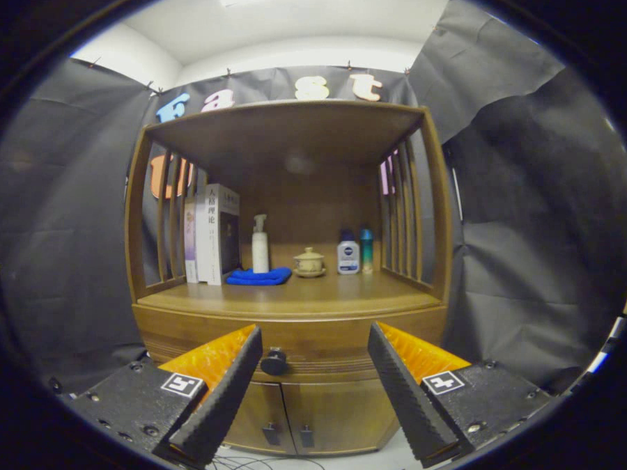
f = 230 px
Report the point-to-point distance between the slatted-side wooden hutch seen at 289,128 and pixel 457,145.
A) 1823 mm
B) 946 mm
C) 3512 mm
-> B
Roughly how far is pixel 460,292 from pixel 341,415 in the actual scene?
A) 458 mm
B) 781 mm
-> B
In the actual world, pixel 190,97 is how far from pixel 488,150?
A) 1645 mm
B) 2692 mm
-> A
